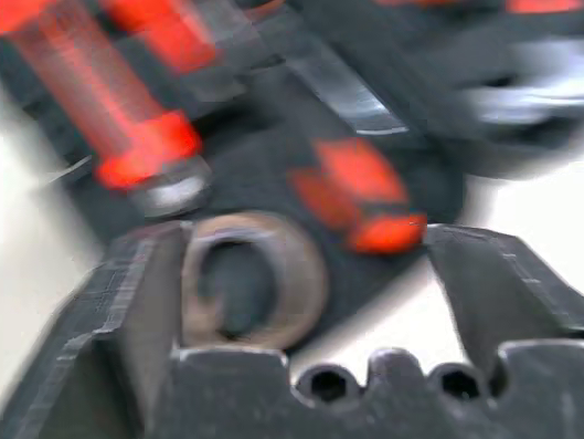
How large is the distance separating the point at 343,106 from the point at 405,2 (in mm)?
61

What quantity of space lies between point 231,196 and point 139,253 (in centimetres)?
9.2

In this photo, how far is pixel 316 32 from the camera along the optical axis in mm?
196

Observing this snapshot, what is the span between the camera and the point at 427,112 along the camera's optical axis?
182mm

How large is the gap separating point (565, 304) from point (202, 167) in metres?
0.131

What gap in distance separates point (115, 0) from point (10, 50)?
4.9 cm

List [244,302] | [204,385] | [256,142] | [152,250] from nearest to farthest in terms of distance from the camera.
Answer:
[204,385] → [152,250] → [244,302] → [256,142]

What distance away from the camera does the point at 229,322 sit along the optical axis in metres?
0.148

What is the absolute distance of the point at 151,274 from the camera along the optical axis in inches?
2.80

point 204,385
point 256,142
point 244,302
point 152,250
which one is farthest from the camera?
point 256,142

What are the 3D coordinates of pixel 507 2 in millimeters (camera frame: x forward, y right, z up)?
(207, 101, 102)

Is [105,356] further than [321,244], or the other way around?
[321,244]

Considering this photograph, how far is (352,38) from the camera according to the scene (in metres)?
0.194

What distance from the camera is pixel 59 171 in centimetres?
16.0

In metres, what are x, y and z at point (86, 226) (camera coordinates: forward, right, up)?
(0.154, -0.074, -0.002)

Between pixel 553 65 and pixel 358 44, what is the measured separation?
88 mm

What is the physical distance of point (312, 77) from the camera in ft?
0.616

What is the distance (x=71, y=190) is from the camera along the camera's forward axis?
157mm

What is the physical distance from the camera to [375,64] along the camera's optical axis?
0.190m

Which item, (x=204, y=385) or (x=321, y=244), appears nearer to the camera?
(x=204, y=385)

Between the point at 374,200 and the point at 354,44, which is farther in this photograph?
the point at 354,44

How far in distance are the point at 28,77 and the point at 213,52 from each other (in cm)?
7.5

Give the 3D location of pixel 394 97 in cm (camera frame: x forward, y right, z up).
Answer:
(18.7, 4.4, 5.2)
